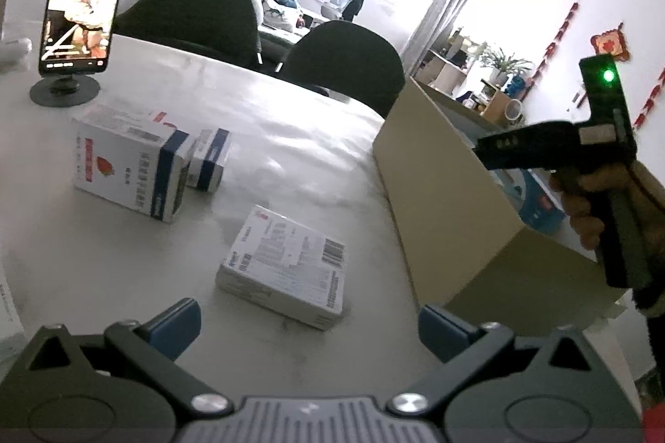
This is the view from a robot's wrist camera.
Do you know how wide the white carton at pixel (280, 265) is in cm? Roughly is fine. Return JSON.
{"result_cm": 7}
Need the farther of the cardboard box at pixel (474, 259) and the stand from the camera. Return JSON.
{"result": "stand"}
